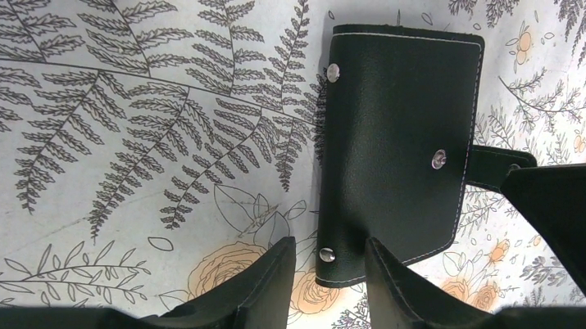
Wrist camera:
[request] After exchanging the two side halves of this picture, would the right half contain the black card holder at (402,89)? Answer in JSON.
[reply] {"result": "no"}
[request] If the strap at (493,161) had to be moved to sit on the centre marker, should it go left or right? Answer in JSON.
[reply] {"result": "left"}
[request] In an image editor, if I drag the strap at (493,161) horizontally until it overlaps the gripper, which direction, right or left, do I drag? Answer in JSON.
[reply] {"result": "left"}
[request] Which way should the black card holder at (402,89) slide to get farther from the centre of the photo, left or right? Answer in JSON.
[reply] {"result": "right"}
